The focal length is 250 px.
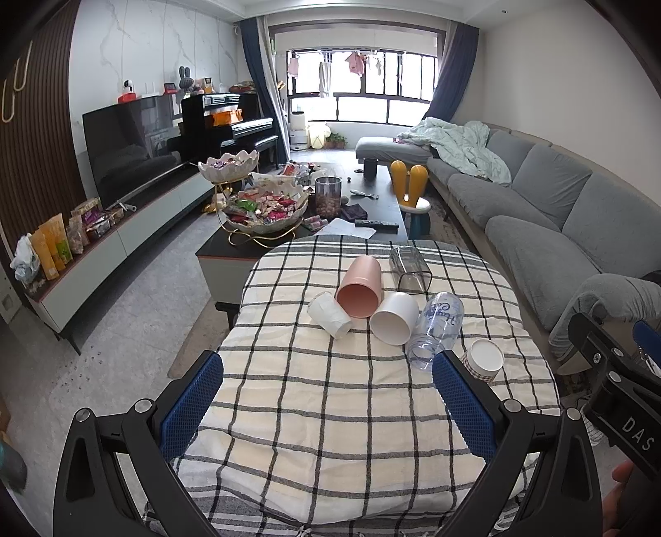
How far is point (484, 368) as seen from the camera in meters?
0.244

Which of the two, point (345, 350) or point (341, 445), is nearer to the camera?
point (341, 445)

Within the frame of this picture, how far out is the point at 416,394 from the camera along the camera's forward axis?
31.6cm

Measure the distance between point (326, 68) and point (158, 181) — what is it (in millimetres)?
3355

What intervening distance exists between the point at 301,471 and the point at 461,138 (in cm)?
274.8

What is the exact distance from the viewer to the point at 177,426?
0.061m

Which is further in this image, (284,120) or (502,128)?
(284,120)

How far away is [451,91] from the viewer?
2.267 metres

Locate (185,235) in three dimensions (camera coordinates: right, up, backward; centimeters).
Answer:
(-109.7, 35.1, -171.6)

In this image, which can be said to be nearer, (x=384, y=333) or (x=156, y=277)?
(x=384, y=333)

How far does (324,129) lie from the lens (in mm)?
4076

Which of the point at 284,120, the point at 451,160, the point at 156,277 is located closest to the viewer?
the point at 156,277

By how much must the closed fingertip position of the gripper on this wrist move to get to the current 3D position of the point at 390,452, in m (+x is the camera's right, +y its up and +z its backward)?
(0.077, -0.177, -0.123)

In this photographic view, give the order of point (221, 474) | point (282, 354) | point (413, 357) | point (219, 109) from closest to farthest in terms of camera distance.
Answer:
point (221, 474), point (413, 357), point (282, 354), point (219, 109)

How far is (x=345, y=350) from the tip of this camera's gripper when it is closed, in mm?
263

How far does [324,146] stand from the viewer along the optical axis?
4229 mm

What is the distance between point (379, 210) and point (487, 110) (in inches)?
114.13

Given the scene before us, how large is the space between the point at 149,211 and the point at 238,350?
1522 mm

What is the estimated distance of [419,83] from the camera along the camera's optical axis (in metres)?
3.288

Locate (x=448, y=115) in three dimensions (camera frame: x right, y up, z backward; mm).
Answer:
(1558, 2134, -2503)

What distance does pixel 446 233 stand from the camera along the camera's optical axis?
168.7 cm

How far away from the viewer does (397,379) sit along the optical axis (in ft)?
1.108

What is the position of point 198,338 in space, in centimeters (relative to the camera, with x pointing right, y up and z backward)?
(-56.1, -25.2, -98.6)

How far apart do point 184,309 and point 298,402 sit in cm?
106.3

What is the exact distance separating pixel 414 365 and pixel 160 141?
2.422 meters

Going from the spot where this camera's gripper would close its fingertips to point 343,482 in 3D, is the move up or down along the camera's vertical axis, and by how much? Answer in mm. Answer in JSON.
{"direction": "down", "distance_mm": 199}

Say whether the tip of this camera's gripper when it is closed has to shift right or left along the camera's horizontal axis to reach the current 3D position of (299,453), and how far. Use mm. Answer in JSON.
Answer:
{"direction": "left", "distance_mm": 34}
